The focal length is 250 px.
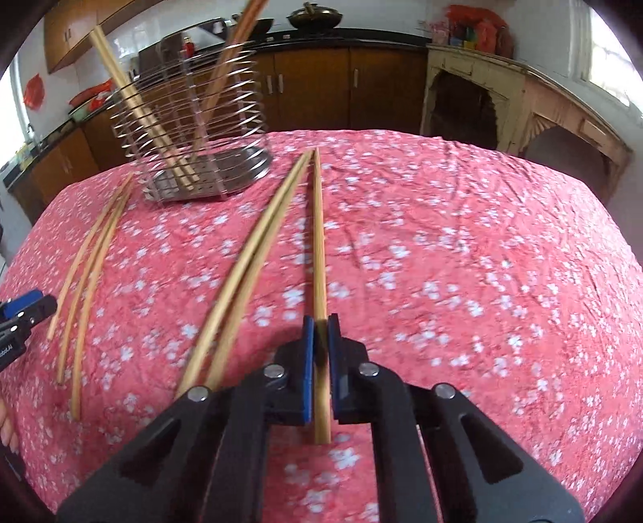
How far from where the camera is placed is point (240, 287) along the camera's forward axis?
14.7 centimetres

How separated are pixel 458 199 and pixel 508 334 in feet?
0.44

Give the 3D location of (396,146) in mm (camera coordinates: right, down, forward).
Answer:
(90, -139, 265)

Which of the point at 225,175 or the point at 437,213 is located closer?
the point at 437,213

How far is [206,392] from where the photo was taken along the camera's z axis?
0.215 ft

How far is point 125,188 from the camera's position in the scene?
247mm

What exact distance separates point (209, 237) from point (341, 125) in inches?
50.14

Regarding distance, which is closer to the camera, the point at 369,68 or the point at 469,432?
the point at 469,432

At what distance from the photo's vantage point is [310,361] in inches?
3.42

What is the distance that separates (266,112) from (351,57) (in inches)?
21.01

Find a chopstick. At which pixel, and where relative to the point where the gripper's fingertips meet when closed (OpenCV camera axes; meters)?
(319, 241), offset (-0.002, -0.051, 0.036)

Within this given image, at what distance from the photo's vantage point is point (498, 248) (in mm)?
162

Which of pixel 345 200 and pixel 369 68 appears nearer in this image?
pixel 345 200

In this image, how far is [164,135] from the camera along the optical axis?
0.17 m

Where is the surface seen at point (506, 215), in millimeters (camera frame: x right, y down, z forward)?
(181, -45, 187)

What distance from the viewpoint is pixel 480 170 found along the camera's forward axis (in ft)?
0.79

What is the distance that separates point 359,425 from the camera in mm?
96

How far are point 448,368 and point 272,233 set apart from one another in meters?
0.14
